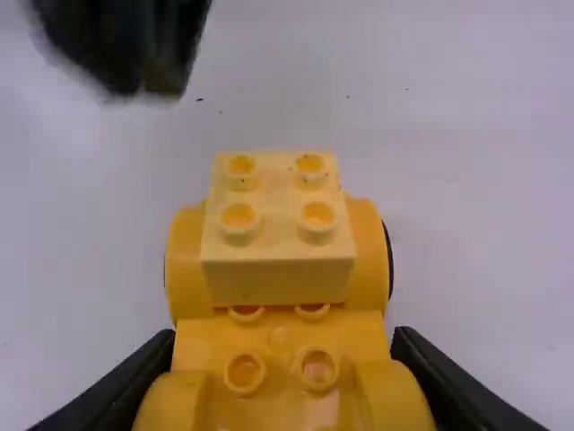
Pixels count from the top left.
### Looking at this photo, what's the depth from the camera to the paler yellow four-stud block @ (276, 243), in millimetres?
76 millimetres

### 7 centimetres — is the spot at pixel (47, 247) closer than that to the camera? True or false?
False

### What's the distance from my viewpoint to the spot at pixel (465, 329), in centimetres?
10.4 centimetres

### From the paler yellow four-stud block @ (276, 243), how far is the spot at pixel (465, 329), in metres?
0.067 metres

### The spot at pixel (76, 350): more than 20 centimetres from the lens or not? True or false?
False

